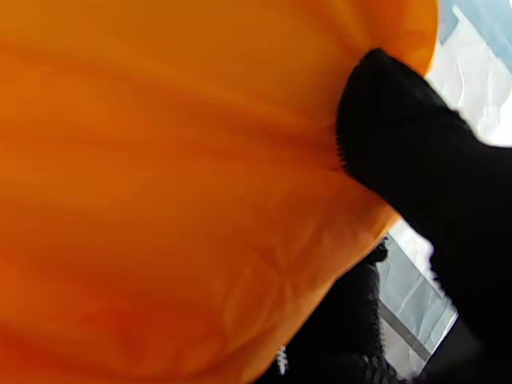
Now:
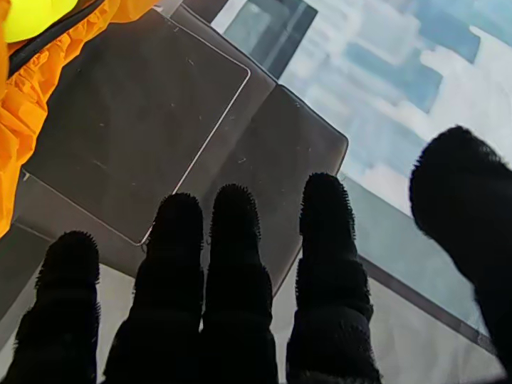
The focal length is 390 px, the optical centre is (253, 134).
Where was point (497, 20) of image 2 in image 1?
[480, 6]
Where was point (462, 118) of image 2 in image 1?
hidden
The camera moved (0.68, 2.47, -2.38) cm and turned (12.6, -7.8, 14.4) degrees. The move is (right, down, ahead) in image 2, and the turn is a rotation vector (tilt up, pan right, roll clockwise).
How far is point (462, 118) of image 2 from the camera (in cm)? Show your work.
Same point in image 1: hidden, so can't triangulate
Estimated depth ≈ 69.9 cm
